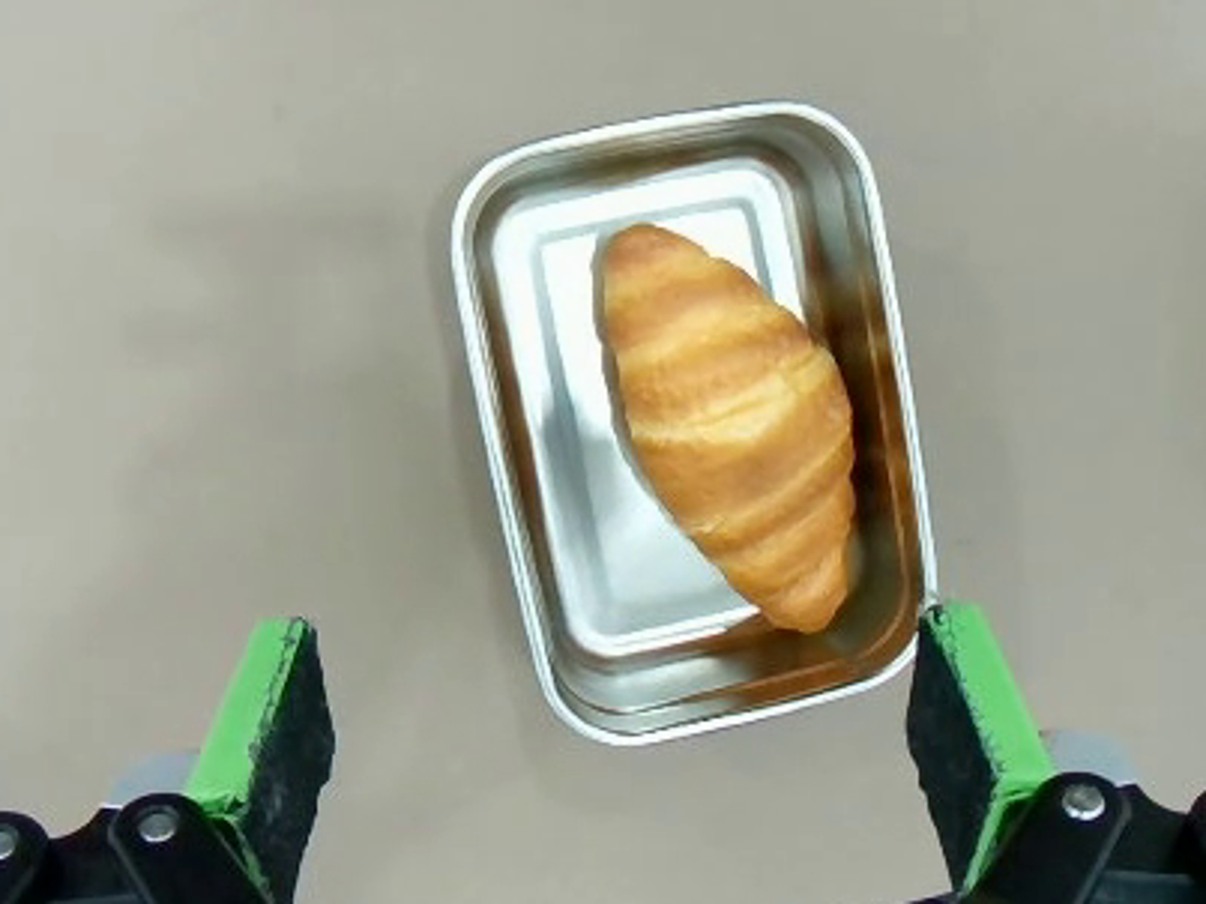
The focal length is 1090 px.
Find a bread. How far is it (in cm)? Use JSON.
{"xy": [734, 399], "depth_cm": 32.0}
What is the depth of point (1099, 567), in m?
0.389
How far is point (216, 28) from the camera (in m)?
0.346
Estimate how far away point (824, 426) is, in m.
0.328
